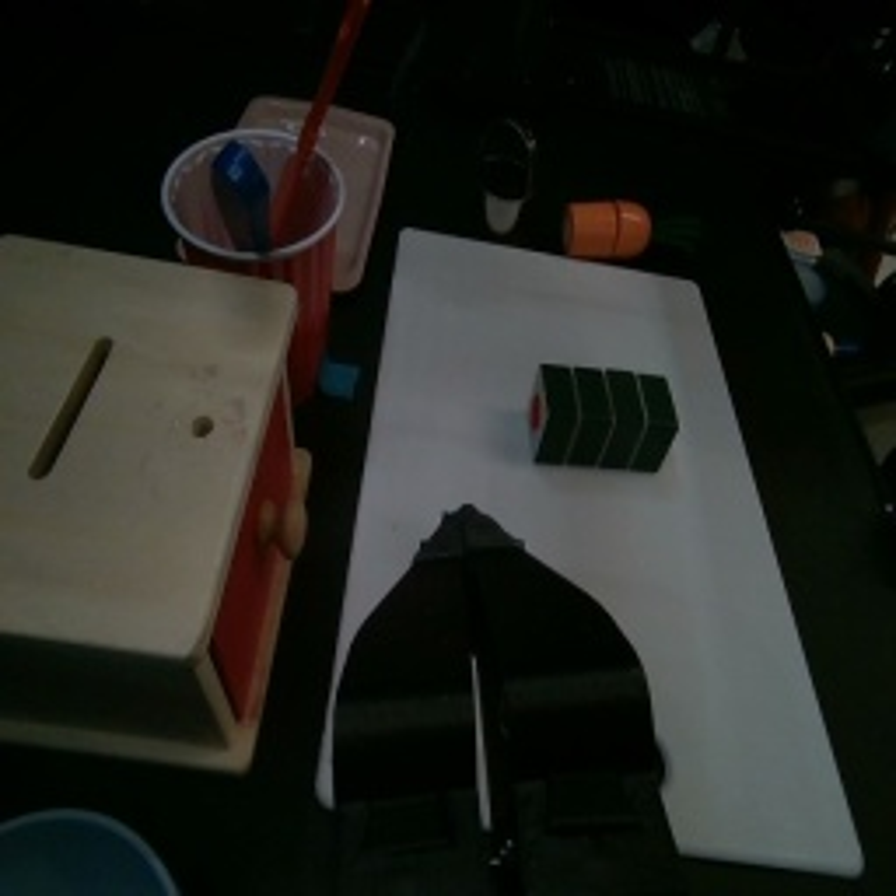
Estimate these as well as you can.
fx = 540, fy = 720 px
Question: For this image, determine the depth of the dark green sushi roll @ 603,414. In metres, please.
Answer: 0.345 m

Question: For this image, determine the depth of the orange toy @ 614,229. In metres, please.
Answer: 0.492 m

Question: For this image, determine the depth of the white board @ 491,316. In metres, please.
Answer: 0.447 m

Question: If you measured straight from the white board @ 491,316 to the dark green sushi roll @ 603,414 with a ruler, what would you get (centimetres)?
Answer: 13.8 cm

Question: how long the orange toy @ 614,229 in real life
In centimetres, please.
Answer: 7.9 cm

